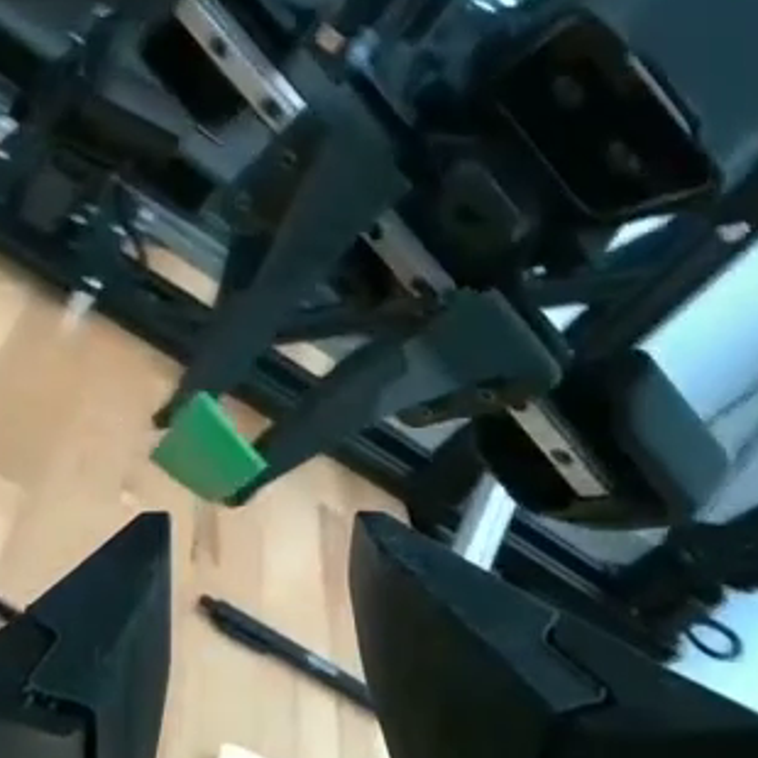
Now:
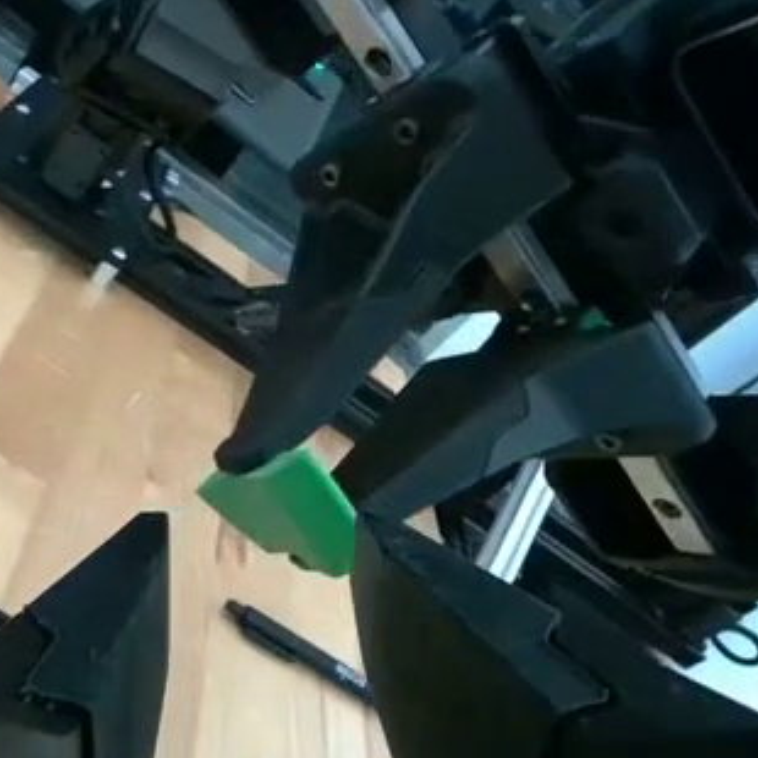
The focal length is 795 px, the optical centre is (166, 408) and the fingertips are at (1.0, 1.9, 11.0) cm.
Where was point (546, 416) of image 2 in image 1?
[423, 373]
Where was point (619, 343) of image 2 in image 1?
[474, 308]
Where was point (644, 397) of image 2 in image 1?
[502, 351]
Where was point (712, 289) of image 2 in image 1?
[563, 266]
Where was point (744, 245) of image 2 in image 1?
[573, 226]
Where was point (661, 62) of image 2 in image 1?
[481, 87]
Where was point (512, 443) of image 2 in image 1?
[395, 397]
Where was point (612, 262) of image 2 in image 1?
[468, 247]
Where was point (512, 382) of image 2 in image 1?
[390, 346]
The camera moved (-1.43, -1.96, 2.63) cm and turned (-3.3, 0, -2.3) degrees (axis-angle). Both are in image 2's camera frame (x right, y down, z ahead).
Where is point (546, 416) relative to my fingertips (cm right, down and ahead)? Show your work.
In image 1: (423, 373)
Lens distortion: small
Corrected for the turn = (423, 373) rotated by (3.3, 0, 2.3) degrees = (426, 337)
Parallax in x = 426 − 546 = -120 px
Pixels from centre = 426 − 166 = 260 px
Depth = (focal length × move right − pixels from centre × move ahead) / parallax = (795 × (-1.43) − 260 × 2.63) / (-120) = (-1136.85 − 683.8) / (-120) = -1820.65 / (-120) = 15.2 cm
Right of the camera = (x − centre x) × depth / focal length = (546 − 166) × 15.2 / 795 = 7.3 cm
Down from the camera = (y − centre y) × depth / focal length = (416 − 408) × 15.2 / 795 = 0.2 cm
From the fingertips = (right, down, depth) − fingertips = (7.3, 0.2, 15.2) − (1.0, 1.9, 11.0) = (6.3, -1.7, 4.2) cm
Would closing now pinch that exact spot? no
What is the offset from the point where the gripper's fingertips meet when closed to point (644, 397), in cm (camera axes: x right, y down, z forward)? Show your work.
In image 1: (502, 351)
Lens distortion: small
Corrected for the turn = (502, 351) rotated by (3.3, 0, 2.3) degrees = (507, 318)
Parallax in x = 507 − 644 = -137 px
Pixels from centre = 507 − 166 = 341 px
Depth = (focal length × move right − pixels from centre × move ahead) / parallax = (795 × (-1.43) − 341 × 2.63) / (-137) = (-1136.85 − 896.83) / (-137) = -2033.68 / (-137) = 14.8 cm
Right of the camera = (x − centre x) × depth / focal length = (644 − 166) × 14.8 / 795 = 8.9 cm
Down from the camera = (y − centre y) × depth / focal length = (397 − 408) × 14.8 / 795 = -0.2 cm
From the fingertips = (right, down, depth) − fingertips = (8.9, -0.2, 14.8) − (1.0, 1.9, 11.0) = (7.9, -2.1, 3.8) cm
Would closing now pinch that exact spot? no
